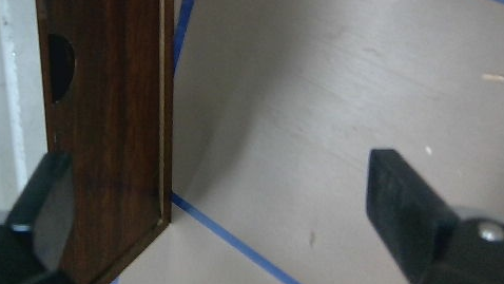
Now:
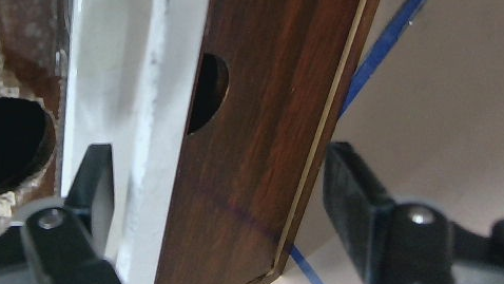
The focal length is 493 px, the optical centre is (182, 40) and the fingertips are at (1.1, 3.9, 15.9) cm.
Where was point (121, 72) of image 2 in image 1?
out of view
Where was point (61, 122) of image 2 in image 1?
out of view
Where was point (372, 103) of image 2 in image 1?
[193, 55]
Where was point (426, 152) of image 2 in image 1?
[237, 78]
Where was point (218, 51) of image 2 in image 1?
[59, 30]
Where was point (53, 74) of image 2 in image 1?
out of view
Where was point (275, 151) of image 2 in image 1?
[130, 110]
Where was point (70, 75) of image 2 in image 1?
out of view
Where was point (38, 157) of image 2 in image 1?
out of view
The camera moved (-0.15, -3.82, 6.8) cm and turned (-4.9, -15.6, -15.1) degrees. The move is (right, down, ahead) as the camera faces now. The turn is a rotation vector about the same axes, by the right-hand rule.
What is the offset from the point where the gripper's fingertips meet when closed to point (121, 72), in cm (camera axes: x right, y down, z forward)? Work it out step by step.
In image 1: out of view, so can't triangulate
Depth by eye ≈ 15.7 cm
Right of the camera = (x - centre x) · depth / focal length = (121 - 182) · 15.7 / 493 = -1.9 cm
Down from the camera = (y - centre y) · depth / focal length = (72 - 40) · 15.7 / 493 = 1.0 cm
Offset = (right, down, depth) - fingertips = (-1.9, 1.0, 15.7) - (1.1, 3.9, 15.9) = (-3.0, -2.9, -0.2) cm
Between the fingers? no
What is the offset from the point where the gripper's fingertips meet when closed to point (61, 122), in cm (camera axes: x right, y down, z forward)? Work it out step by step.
In image 1: out of view, so can't triangulate
Depth by eye ≈ 15.8 cm
Right of the camera = (x - centre x) · depth / focal length = (61 - 182) · 15.8 / 493 = -3.9 cm
Down from the camera = (y - centre y) · depth / focal length = (122 - 40) · 15.8 / 493 = 2.6 cm
Offset = (right, down, depth) - fingertips = (-3.9, 2.6, 15.8) - (1.1, 3.9, 15.9) = (-5.0, -1.3, -0.1) cm
Between the fingers? maybe
